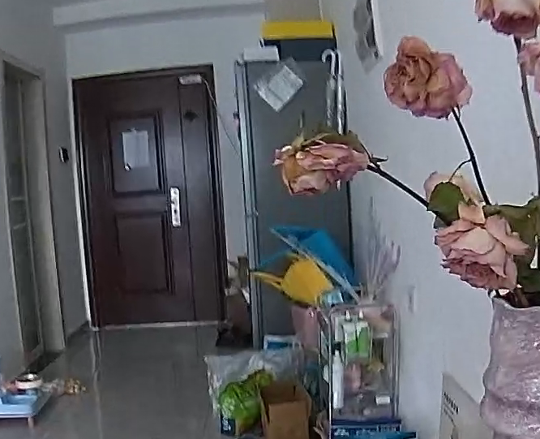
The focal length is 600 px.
Q1. Tell me if pixel 109,238 is nearer to the camera than 3m.
A1. no

Q2. Nearer to camera: pixel 326,416, or pixel 16,373? Answer in a sentence.
A2. Of pixel 16,373 and pixel 326,416, the one nearer the lens is pixel 326,416.

Q3. What's the range from the camera to pixel 302,299? Answer in a sentence.
A3. Pixel 302,299 appears at a camera distance of 2.74m.

Q4. What's the distance from my viewpoint to pixel 123,10? Answer in a sentence.
A4. The depth of pixel 123,10 is 4.42m.

